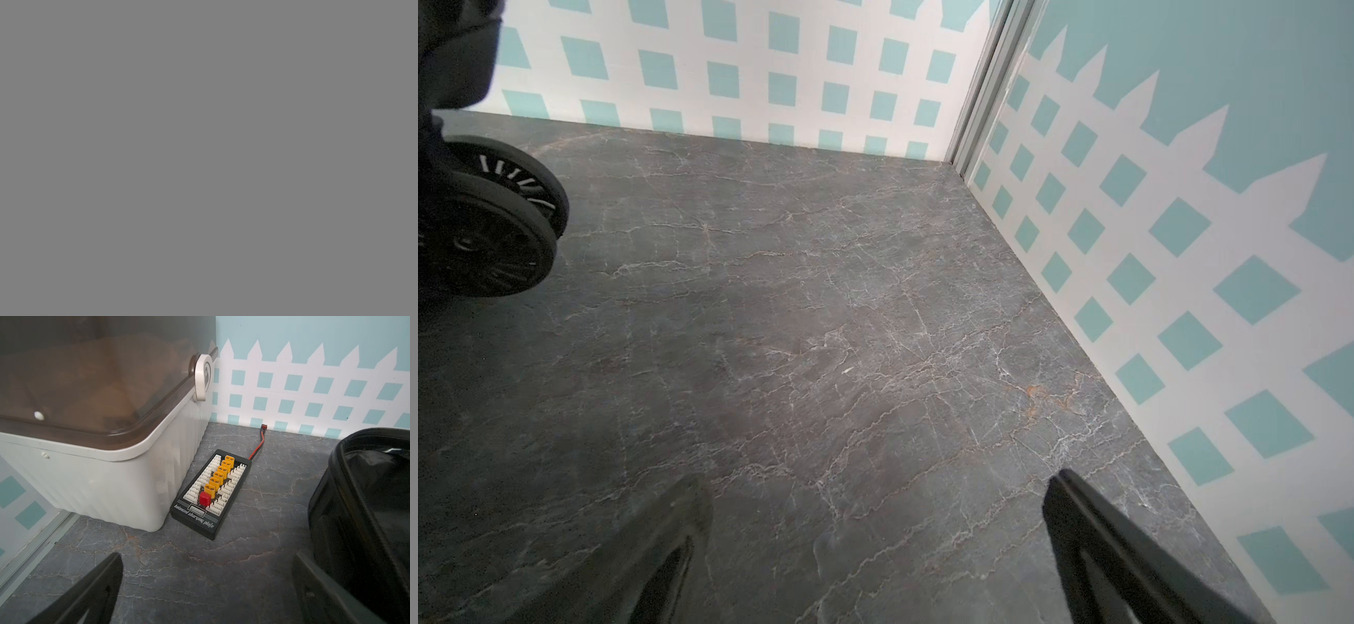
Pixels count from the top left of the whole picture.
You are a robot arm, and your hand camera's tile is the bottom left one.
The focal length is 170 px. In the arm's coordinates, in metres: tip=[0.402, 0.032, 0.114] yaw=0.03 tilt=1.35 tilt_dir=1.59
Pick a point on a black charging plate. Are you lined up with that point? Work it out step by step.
Black charging plate: pixel (210, 493)
Spot straight below the gripper: (202, 614)
Error right in the picture ≈ 0.011 m
Error up in the picture ≈ 0.117 m
Picture right, in the arm's axes = (cos(yaw), sin(yaw)) = (cos(0.03), sin(0.03)) = (1.000, 0.030)
Picture up, in the arm's axes = (-sin(yaw), cos(yaw)) = (-0.030, 1.000)
Move = error right × picture right + error up × picture up = 0.011 × (1.000, 0.030) + 0.117 × (-0.030, 1.000) = (0.007, 0.117) m
Goal = tip + move = (0.402, 0.032) + (0.007, 0.117) = (0.409, 0.149) m
Distance to move = √(0.007² + 0.117²) = 0.117 m
Lined up (within 0.02 m)? 0.117 ≥ 0.02, so no
